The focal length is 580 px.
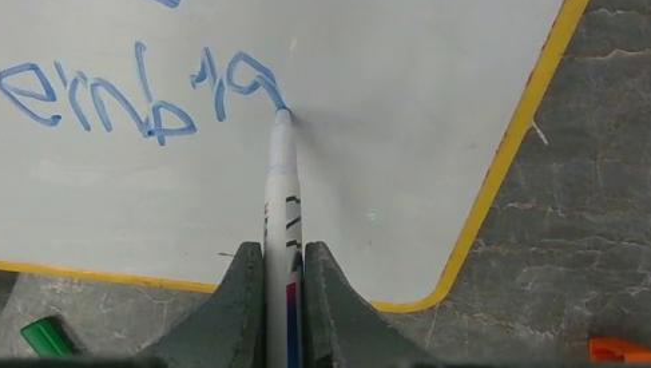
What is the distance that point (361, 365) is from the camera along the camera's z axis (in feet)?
0.244

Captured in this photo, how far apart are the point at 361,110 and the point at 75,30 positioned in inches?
3.44

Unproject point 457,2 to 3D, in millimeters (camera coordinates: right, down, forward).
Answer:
(34, -47, 152)

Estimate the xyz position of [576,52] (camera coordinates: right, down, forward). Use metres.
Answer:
(0.125, -0.065, 0.295)

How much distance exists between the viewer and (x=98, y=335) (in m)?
0.272

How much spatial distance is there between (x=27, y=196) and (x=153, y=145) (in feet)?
0.207

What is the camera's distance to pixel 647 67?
29.7 centimetres

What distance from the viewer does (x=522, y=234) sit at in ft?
0.945

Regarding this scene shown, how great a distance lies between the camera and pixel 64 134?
0.192m

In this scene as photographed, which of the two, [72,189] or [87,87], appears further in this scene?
[72,189]

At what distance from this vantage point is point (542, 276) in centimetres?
28.8

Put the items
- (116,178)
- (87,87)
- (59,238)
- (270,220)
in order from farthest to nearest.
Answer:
(59,238) → (116,178) → (87,87) → (270,220)

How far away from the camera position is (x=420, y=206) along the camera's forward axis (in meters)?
0.210

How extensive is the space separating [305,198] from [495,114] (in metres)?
0.072

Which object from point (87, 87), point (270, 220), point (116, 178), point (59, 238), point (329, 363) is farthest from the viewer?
point (59, 238)

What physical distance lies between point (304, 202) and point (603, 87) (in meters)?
0.177

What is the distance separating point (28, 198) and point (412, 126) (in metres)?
0.148

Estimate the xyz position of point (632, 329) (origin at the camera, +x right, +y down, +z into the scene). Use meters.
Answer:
(0.151, 0.072, 0.289)

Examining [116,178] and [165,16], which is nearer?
[165,16]

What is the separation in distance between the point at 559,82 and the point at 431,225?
0.127 metres

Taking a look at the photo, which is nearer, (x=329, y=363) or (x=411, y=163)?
(x=329, y=363)

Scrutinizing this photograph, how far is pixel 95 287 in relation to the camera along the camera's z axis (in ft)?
0.894

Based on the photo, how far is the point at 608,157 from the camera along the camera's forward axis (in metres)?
0.293
